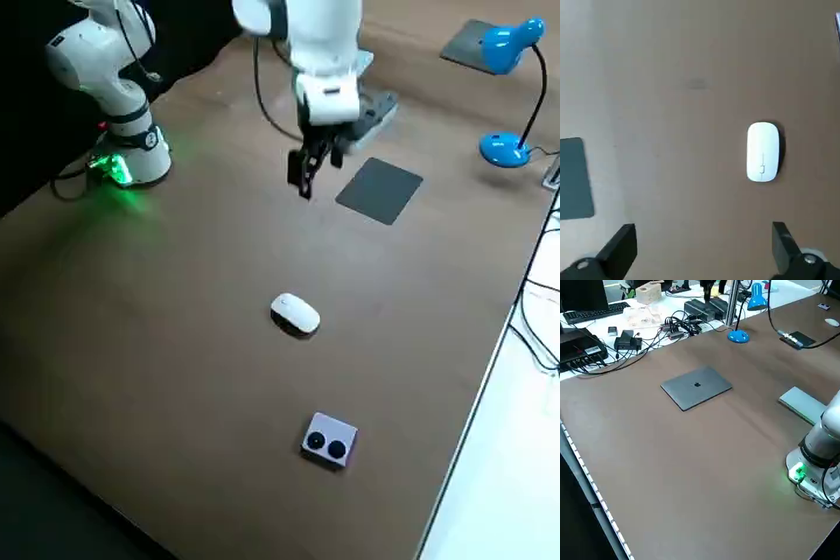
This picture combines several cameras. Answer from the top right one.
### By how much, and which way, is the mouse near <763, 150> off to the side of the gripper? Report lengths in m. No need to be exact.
The side offset from the fingertips to the mouse near <763, 150> works out to 0.09 m to the right.

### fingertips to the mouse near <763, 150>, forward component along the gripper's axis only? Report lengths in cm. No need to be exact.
Moving straight along its axis, the tool tip reaches the level of the mouse near <763, 150> after 27 cm.

